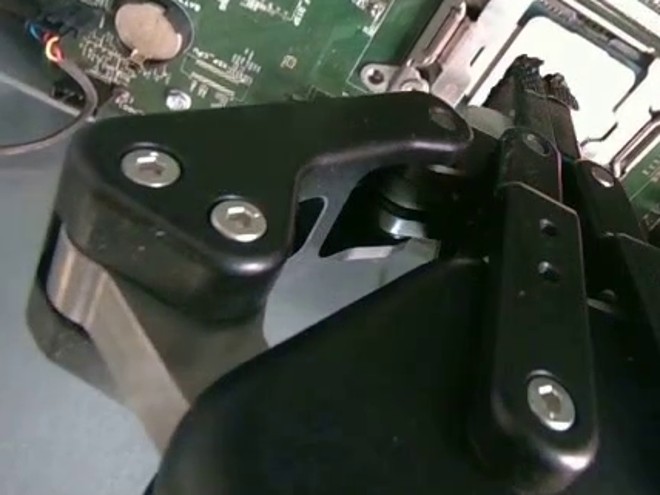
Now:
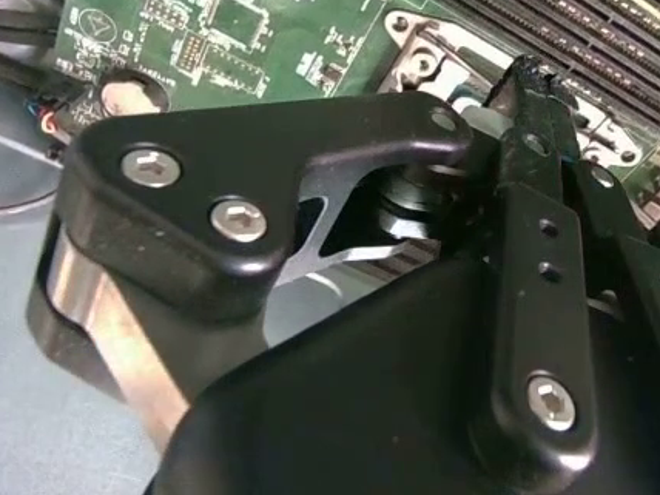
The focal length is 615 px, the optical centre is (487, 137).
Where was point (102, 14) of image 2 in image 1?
out of view
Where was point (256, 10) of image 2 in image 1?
out of view
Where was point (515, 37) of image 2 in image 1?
out of view
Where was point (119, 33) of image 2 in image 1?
out of view
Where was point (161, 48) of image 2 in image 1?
out of view
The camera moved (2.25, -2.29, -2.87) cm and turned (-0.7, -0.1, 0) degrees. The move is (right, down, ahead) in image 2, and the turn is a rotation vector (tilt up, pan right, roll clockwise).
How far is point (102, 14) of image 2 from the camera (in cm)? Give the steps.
Same point in image 1: out of view, so can't triangulate
Depth: about 20.0 cm
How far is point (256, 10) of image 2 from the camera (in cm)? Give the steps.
Same point in image 1: out of view, so can't triangulate
Depth: about 19.7 cm
